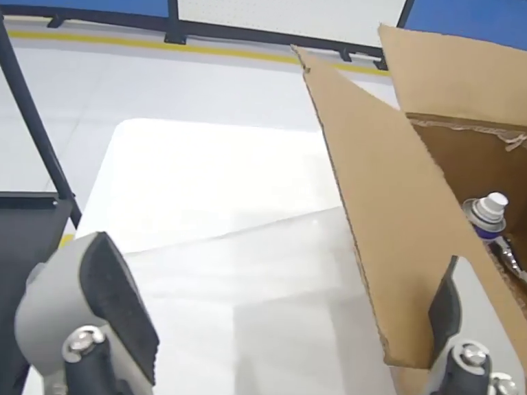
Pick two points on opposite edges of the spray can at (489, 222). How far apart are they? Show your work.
Real size ≈ 4.0 cm
Edge pixels: (483, 197), (494, 238)
Size in the image = √((494 − 483)² + (238 − 197)²) = 42 px
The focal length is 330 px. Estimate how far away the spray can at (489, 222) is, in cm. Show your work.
Distance = focal length × real size ÷ size in the image = 330 × 4.0 ÷ 42 = 31.4 cm
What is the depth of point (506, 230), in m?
0.435
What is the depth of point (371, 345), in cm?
31.8
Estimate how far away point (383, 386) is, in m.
0.295
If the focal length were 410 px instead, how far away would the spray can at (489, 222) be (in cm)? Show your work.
Distance = focal length × real size ÷ size in the image = 410 × 4.0 ÷ 42 = 39.0 cm
